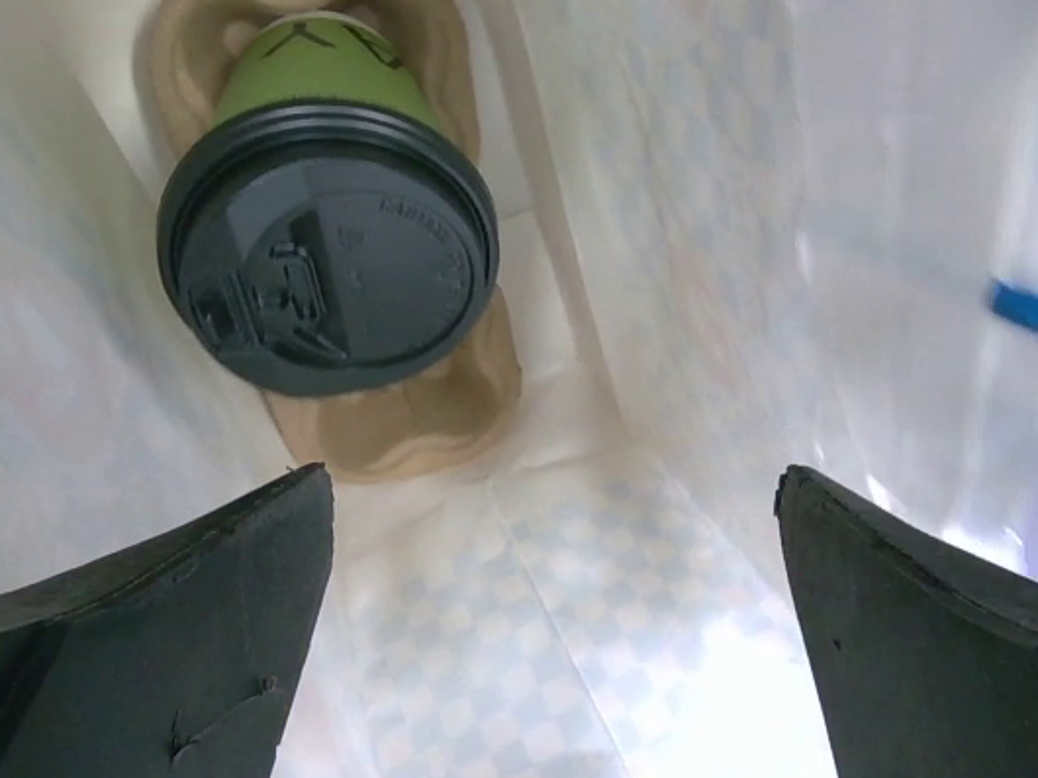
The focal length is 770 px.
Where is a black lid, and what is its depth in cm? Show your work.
Position in the image: (330, 230)
Opposite edges: (159, 248), (498, 248)
Size in pixels = 498 − 159 = 339 px
Actual size ≈ 8.6 cm
Depth = focal length × actual size / size in pixels = 770 × 8.6 / 339 = 19.5 cm
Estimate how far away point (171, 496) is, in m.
0.193
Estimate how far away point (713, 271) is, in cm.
19.2
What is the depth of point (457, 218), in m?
0.202
